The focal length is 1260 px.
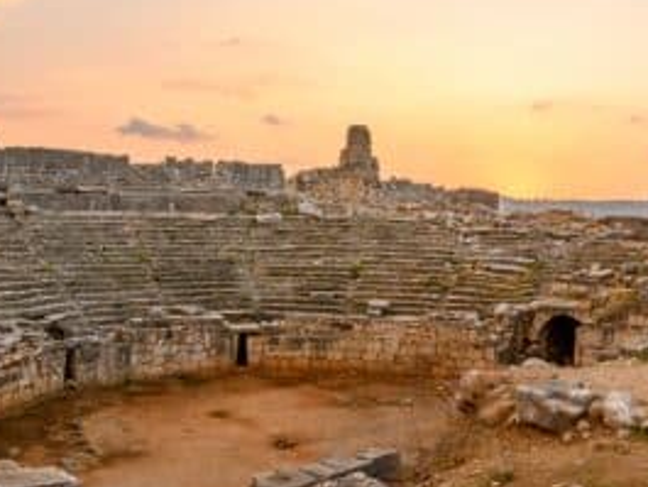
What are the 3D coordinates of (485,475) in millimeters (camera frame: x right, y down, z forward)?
(1499, 2137, 11593)

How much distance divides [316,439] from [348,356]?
19.3 ft

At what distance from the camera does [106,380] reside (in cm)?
2179

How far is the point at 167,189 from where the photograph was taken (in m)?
36.5

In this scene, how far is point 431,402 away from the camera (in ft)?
68.1

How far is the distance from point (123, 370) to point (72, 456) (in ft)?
17.9

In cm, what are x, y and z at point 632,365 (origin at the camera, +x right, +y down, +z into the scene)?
(388, 153, 1565)

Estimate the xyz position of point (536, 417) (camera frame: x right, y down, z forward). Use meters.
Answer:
(2.27, 1.84, 13.29)

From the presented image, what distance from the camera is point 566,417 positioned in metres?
12.9

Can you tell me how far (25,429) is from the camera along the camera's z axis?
18230mm

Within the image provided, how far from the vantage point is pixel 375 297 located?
2583 cm

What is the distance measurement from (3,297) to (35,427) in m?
5.07

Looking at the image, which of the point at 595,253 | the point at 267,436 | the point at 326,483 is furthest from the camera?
the point at 595,253

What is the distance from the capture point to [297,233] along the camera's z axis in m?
29.1

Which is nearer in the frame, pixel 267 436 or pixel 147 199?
pixel 267 436

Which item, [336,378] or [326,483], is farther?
[336,378]

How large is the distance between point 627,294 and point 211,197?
1336 cm

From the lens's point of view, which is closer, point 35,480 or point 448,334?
point 35,480

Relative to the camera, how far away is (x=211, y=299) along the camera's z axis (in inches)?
1008

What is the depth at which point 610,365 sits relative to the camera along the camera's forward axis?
52.7 feet

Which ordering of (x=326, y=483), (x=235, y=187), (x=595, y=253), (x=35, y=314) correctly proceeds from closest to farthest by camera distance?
(x=326, y=483) → (x=35, y=314) → (x=595, y=253) → (x=235, y=187)

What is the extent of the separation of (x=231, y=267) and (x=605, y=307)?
822 cm

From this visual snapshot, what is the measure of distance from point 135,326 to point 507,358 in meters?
6.84
